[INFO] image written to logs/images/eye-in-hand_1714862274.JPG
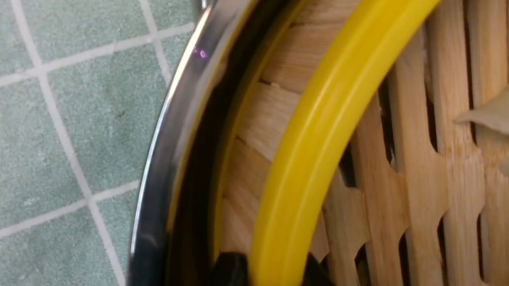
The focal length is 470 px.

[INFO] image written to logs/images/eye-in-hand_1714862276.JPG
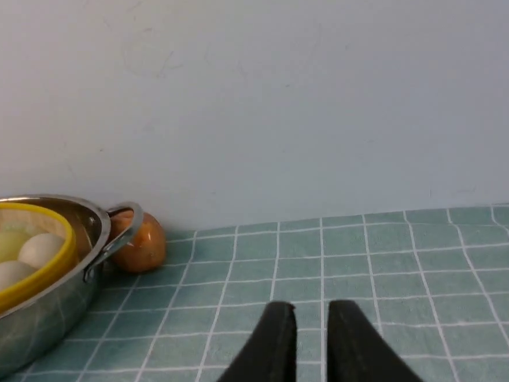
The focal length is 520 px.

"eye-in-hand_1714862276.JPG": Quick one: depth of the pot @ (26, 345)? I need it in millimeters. 408
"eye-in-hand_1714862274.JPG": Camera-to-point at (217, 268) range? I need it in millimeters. 103
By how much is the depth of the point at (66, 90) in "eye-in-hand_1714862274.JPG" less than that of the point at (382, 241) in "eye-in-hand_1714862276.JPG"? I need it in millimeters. 364
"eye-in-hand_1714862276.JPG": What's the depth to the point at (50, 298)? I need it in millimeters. 408
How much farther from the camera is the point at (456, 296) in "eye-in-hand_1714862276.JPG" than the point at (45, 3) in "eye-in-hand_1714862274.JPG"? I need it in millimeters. 253
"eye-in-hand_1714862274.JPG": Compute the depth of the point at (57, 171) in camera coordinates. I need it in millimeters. 163
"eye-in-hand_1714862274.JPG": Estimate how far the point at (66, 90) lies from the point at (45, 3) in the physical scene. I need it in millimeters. 31
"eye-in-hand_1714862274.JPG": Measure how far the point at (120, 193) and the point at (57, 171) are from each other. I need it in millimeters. 23
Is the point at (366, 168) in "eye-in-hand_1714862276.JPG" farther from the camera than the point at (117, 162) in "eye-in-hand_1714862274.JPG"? yep
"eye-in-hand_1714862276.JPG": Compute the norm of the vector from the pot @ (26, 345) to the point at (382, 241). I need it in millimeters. 333
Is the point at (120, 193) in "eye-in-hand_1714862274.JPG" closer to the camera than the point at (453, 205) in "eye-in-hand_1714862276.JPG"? yep
